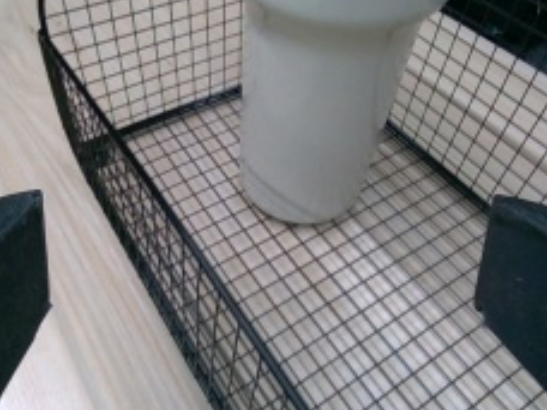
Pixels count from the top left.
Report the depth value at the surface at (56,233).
Close to 0.304 metres.
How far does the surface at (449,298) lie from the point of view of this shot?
Maybe 0.303 metres.
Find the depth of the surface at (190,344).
Looks like 0.262 metres.
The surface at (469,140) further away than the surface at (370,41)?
Yes.
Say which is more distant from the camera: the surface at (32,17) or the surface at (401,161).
The more distant is the surface at (32,17).
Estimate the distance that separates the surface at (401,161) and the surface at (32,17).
Close to 0.348 metres.
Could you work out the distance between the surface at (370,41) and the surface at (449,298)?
0.158 metres or so.
